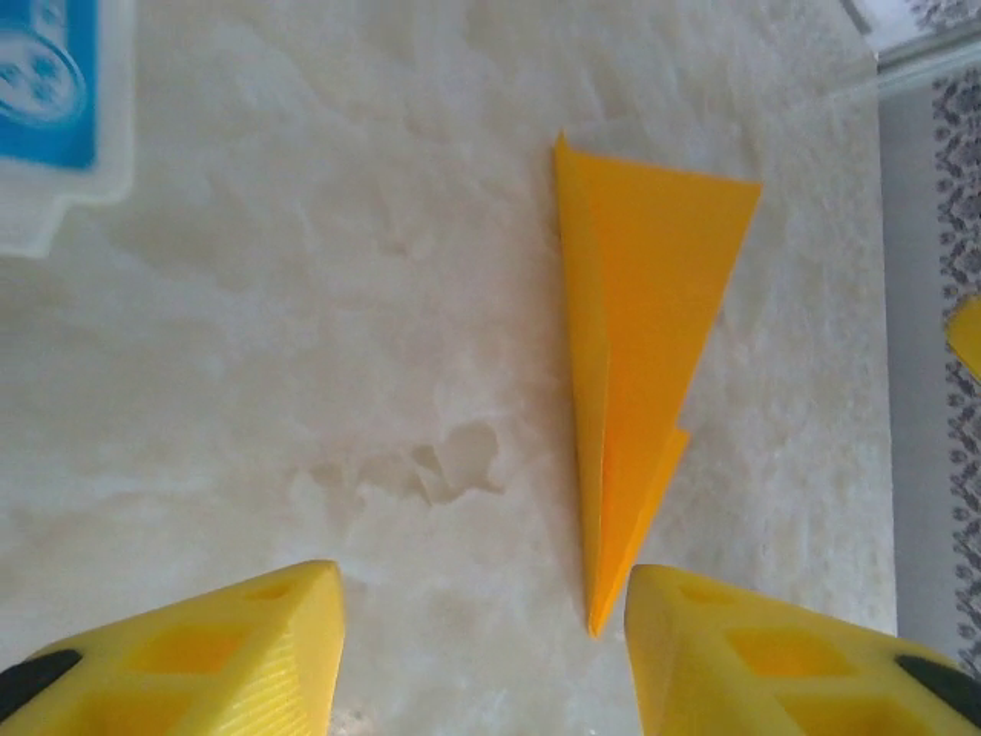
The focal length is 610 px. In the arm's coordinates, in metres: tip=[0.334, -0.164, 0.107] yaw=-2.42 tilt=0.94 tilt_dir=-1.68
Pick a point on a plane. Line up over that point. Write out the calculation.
Plane: at (636, 353)
Going straight down, the gripper lands at: (235, 529)
Offset right in the picture: about 0.151 m
Offset up in the picture: about 0.061 m
Picture right, in the arm's axes = (cos(yaw), sin(yaw)) = (cos(-2.42), sin(-2.42)) = (-0.751, -0.661)
Picture up, in the arm's axes = (-sin(yaw), cos(yaw)) = (0.661, -0.751)
Move = offset right * picture right + offset up * picture up = 0.151 * (-0.751, -0.661) + 0.061 * (0.661, -0.751) = (-0.073, -0.146) m
Goal = tip + move = (0.334, -0.164) + (-0.073, -0.146) = (0.261, -0.310) m
Length of the move = sqrt((-0.073)^2 + (-0.146)^2) = 0.163 m
Lined up already (within 0.02 m)? 0.163 >= 0.02, so no
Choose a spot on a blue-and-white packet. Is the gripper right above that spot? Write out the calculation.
Blue-and-white packet: at (54, 108)
Going straight down, the gripper lands at: (235, 529)
Offset right in the picture: about -0.048 m
Offset up in the picture: about 0.097 m
Picture right, in the arm's axes = (cos(yaw), sin(yaw)) = (cos(-2.42), sin(-2.42)) = (-0.751, -0.661)
Picture up, in the arm's axes = (-sin(yaw), cos(yaw)) = (0.661, -0.751)
Move = offset right * picture right + offset up * picture up = -0.048 * (-0.751, -0.661) + 0.097 * (0.661, -0.751) = (0.100, -0.041) m
Goal = tip + move = (0.334, -0.164) + (0.100, -0.041) = (0.434, -0.205) m
Length of the move = sqrt(0.100^2 + (-0.041)^2) = 0.108 m
Lined up (within 0.02 m)? 0.108 >= 0.02, so no
